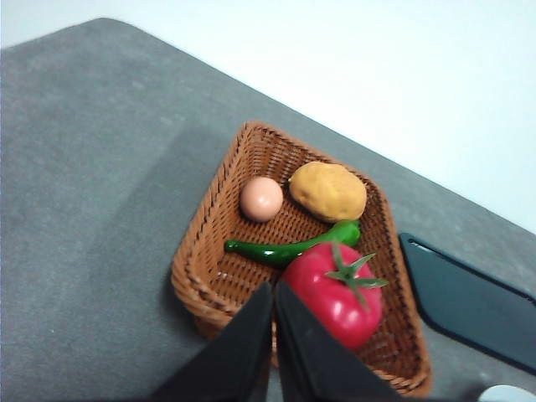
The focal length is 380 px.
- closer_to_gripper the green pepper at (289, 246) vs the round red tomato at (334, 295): the round red tomato
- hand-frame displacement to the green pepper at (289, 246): right by 1.3 cm, then down by 9.0 cm, then forward by 20.6 cm
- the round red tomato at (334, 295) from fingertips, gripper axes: right by 4.1 cm, then down by 8.5 cm, then forward by 12.3 cm
